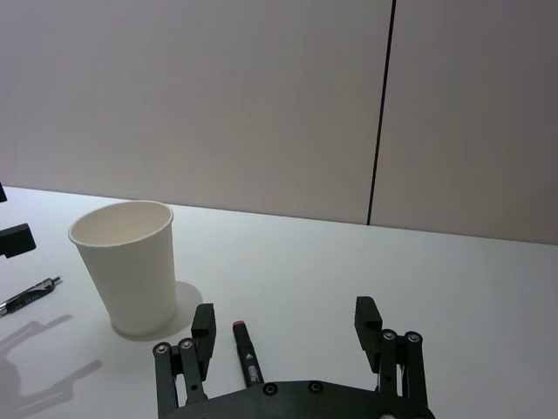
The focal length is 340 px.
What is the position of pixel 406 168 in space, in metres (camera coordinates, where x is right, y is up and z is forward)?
(0.175, 0.057, 0.464)

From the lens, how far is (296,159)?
0.504 m

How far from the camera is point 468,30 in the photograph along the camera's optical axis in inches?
14.63

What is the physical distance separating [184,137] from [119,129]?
0.385 ft

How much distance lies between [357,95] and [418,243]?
0.218 m

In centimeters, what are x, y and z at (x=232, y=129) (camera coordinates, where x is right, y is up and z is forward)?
(-6.7, 11.9, 50.9)

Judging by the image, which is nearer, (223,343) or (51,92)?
(223,343)

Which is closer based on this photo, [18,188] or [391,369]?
[391,369]

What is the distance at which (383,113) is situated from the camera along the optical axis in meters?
0.439

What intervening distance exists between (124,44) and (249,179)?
0.265 m

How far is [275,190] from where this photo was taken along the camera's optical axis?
0.538 m

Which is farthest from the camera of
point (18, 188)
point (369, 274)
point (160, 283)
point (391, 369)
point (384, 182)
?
point (18, 188)

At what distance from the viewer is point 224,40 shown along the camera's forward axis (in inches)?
17.74

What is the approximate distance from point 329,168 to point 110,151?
1.233 feet

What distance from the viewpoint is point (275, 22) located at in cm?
42.3

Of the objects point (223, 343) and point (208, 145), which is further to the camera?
point (208, 145)

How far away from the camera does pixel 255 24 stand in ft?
1.414

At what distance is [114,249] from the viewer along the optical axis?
0.889 ft

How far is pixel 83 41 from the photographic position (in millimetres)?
501

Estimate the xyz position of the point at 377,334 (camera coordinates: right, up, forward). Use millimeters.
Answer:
(42, -52, 143)

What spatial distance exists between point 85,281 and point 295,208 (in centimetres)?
30.5

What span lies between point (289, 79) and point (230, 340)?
1.075 feet

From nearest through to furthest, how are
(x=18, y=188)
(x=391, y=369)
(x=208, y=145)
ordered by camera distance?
1. (x=391, y=369)
2. (x=208, y=145)
3. (x=18, y=188)
